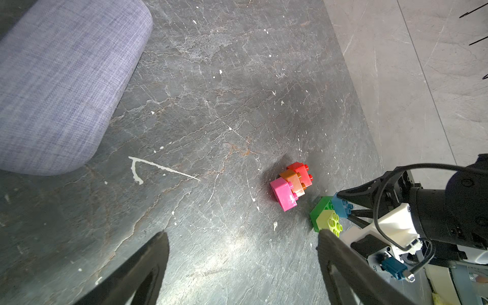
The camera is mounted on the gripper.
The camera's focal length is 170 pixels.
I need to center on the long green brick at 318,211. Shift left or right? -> right
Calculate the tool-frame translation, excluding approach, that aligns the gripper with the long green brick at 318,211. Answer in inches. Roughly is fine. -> right 5; down 5
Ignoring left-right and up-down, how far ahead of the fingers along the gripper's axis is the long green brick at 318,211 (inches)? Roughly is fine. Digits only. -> 6
